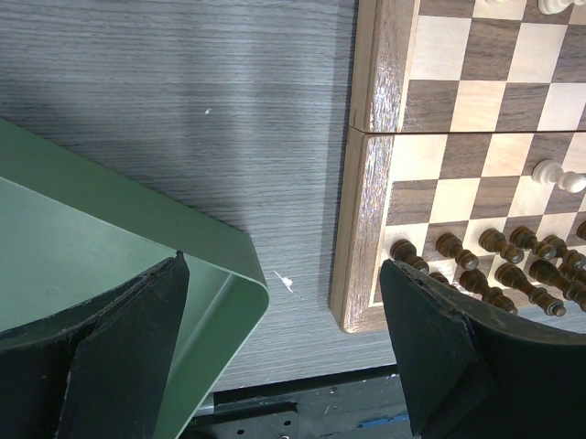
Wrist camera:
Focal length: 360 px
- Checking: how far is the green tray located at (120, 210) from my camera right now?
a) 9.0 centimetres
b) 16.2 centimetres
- b
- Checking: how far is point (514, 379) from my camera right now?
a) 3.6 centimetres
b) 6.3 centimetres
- b
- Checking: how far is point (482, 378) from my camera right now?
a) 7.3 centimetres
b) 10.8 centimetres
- a
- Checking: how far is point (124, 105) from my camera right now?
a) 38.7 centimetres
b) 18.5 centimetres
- b
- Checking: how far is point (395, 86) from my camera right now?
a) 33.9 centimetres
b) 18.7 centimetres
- b
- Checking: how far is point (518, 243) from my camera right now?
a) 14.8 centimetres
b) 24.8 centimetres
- b
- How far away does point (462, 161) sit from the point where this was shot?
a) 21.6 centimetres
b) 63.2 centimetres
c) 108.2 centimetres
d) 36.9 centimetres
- a
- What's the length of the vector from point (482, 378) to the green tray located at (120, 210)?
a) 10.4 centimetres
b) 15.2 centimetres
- b
